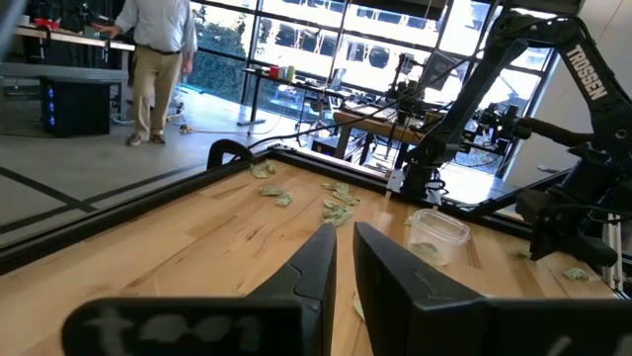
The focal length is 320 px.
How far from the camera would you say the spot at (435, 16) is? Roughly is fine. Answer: 404 centimeters
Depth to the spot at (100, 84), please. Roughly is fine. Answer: 312 centimeters
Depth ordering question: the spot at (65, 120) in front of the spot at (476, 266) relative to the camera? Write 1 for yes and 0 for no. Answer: 0
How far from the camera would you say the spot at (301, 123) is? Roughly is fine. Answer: 407 centimeters
